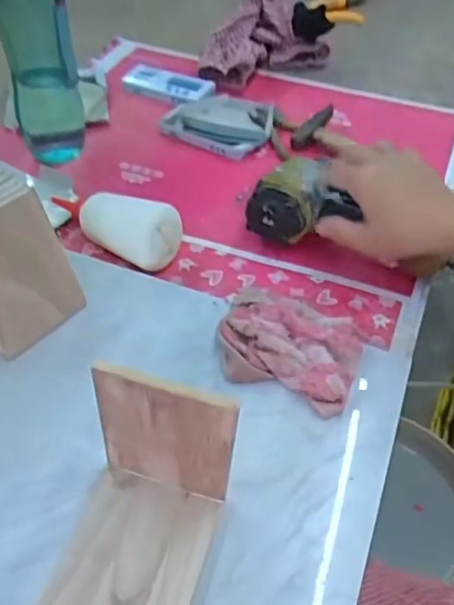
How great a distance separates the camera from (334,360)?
46.4cm

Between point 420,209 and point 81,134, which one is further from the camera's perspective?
point 81,134

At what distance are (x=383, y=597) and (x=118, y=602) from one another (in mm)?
218

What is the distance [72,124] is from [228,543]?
1.853ft

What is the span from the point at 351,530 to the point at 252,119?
57.5cm

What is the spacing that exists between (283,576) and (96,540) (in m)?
0.124

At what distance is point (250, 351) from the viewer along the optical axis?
45.5cm

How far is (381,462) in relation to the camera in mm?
413

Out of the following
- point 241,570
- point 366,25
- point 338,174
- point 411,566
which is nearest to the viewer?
point 241,570

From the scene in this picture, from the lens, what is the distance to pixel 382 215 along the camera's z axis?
0.470 m

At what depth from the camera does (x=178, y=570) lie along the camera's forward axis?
0.344m

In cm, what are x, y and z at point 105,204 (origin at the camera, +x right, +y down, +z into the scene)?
(-11.9, -9.4, 56.0)

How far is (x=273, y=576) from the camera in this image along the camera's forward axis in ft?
1.153

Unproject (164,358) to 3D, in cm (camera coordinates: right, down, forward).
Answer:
(-5.4, 4.8, 47.8)

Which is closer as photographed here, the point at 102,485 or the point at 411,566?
the point at 102,485

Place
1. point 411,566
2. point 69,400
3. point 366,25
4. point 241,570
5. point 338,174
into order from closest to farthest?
point 241,570 < point 69,400 < point 338,174 < point 411,566 < point 366,25

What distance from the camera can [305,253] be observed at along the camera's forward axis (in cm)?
58.7

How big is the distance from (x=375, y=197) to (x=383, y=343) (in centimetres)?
12.9

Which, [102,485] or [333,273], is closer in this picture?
[102,485]

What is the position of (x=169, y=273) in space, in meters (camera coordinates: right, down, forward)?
(-0.057, -0.027, 0.563)

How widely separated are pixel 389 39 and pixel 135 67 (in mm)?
438

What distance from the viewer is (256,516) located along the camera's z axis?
376 millimetres

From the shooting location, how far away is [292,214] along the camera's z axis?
567mm
